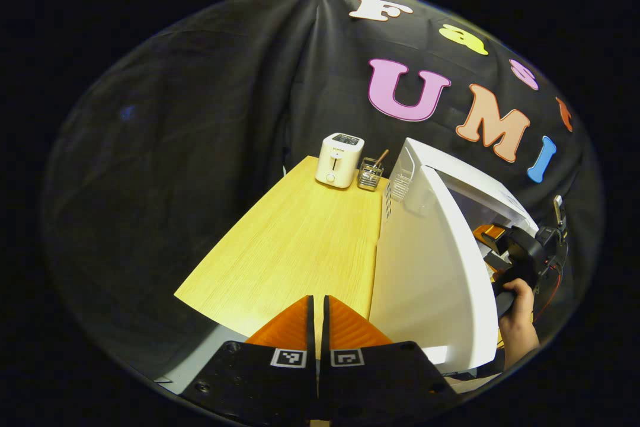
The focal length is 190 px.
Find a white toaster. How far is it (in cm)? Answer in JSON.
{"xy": [340, 152], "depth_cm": 53.4}
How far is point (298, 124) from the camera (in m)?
0.721
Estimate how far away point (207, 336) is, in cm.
66.7
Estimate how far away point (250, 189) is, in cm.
68.6
